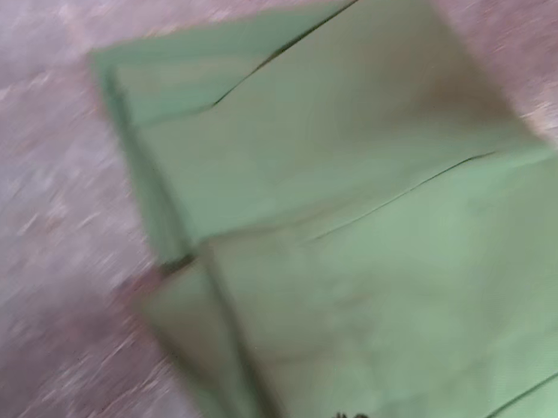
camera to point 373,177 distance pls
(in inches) It's roughly 7.7 in from the lens.
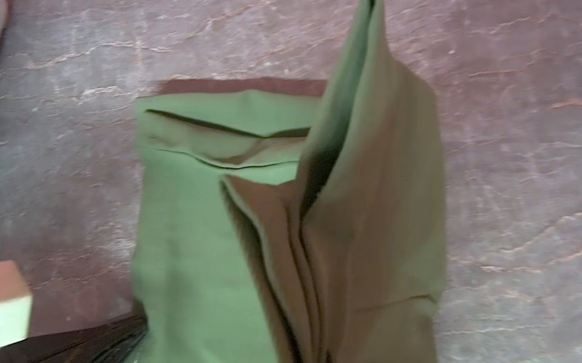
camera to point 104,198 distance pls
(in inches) It's roughly 11.6 in from the lens.
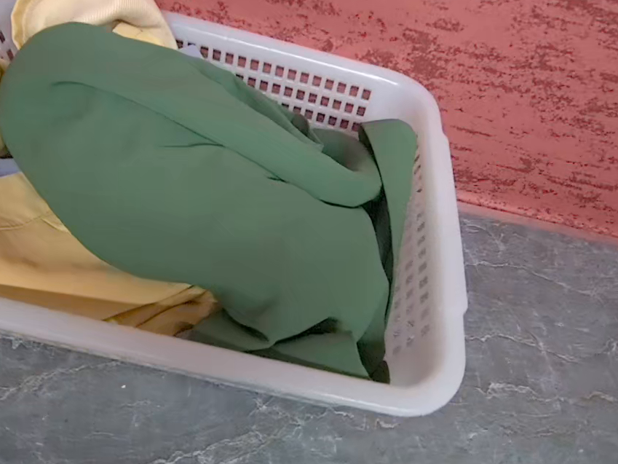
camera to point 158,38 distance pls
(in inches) It's roughly 13.7 in from the lens.
